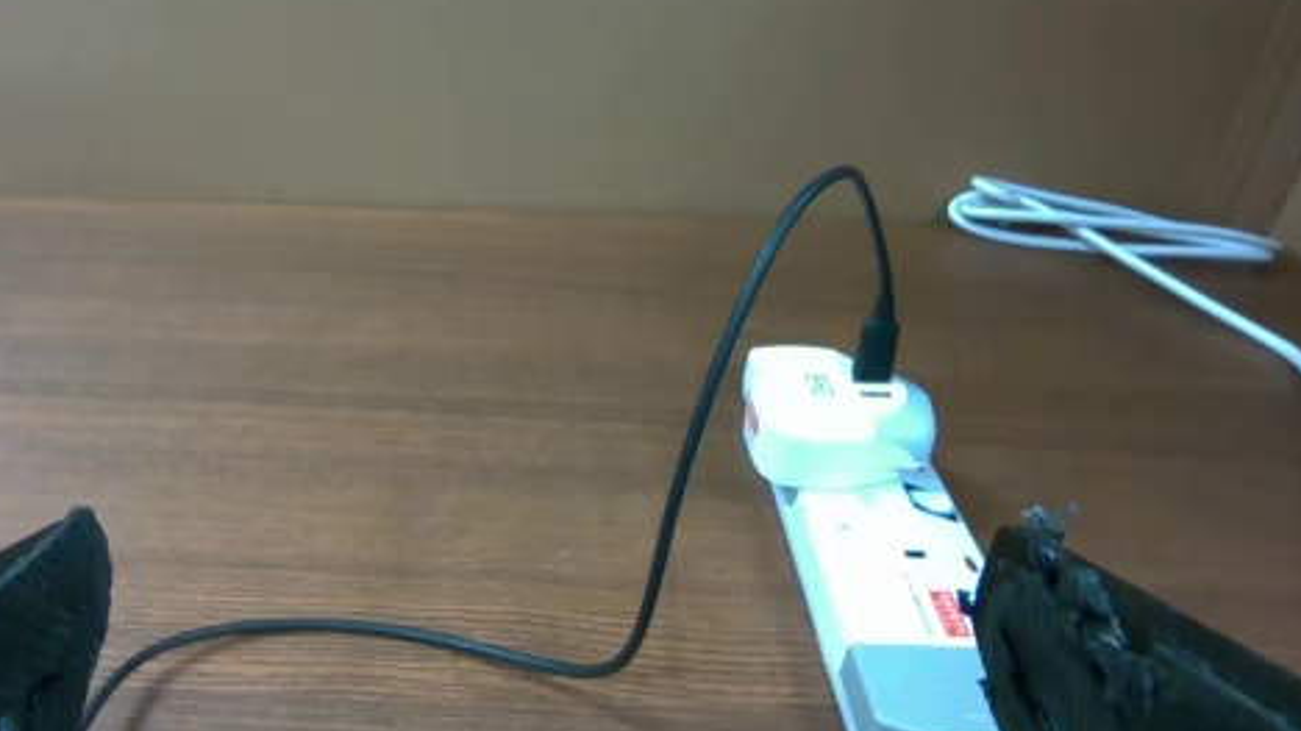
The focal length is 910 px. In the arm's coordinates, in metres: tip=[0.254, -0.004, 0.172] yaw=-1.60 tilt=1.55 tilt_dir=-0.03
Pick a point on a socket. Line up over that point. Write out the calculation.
Socket: at (888, 560)
Spot straight below the gripper: below the picture
Offset right in the picture ~ 0.128 m
Offset up in the picture ~ 0.168 m
Picture right, in the arm's axes = (cos(yaw), sin(yaw)) = (cos(-1.60), sin(-1.60)) = (-0.029, -1.000)
Picture up, in the arm's axes = (-sin(yaw), cos(yaw)) = (1.000, -0.029)
Move = offset right * picture right + offset up * picture up = 0.128 * (-0.029, -1.000) + 0.168 * (1.000, -0.029) = (0.164, -0.133) m
New position = tip + move = (0.254, -0.004) + (0.164, -0.133) = (0.418, -0.137) m
Length of the move = sqrt(0.164**2 + (-0.133)**2) = 0.211 m
Lined up to begin with (within 0.02 m)? 0.211 >= 0.02, so no
